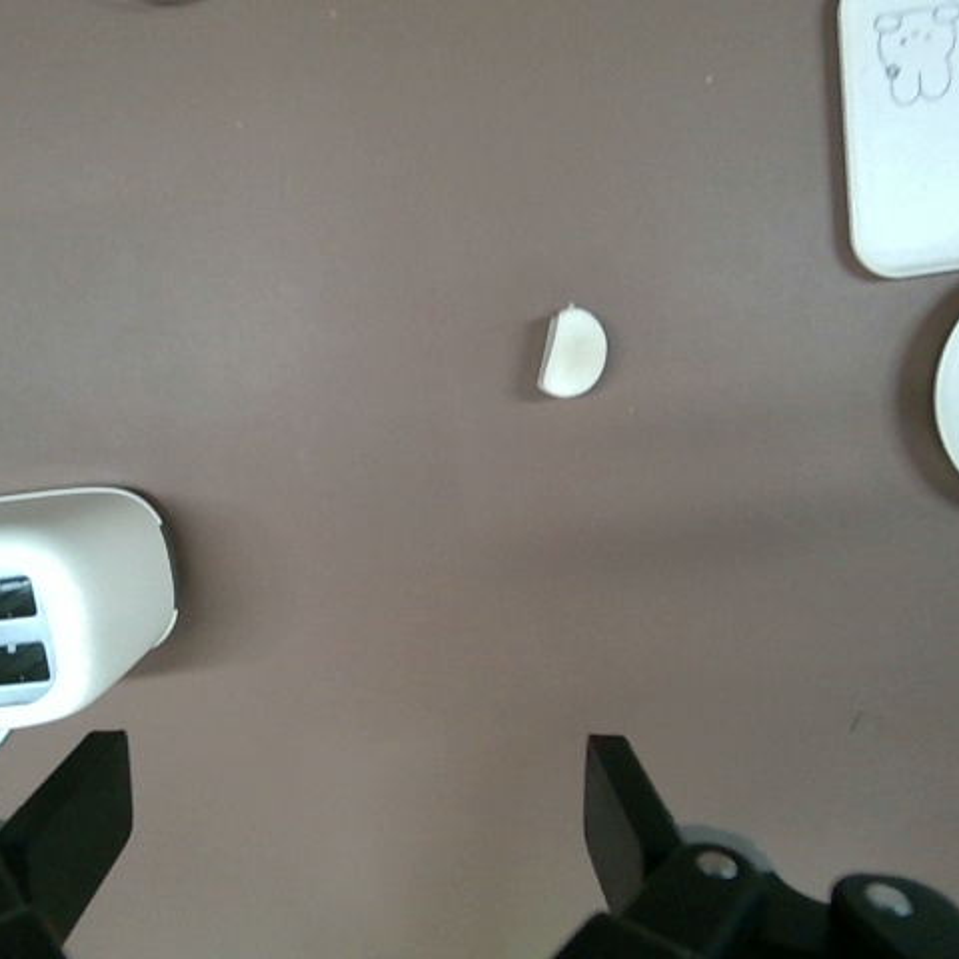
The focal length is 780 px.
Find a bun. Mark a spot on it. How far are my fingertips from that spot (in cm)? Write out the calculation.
Where the fingertips would meet: at (357, 780), depth ≈ 16.4 cm
Bun: at (572, 354), depth ≈ 56.2 cm
Ahead = object depth − fingertip depth = 56.2 − 16.4 = 39.8 cm
Right of the fingertips ≈ 13.1 cm
Down from the fingertips ≈ -15.9 cm
Distance = √(ahead² + right² + down²) = √(39.8² + 13.1² + (-15.9)²) = 44.8 cm
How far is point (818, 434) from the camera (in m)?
0.594
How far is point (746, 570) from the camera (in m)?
0.611
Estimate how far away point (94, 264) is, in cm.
59.2
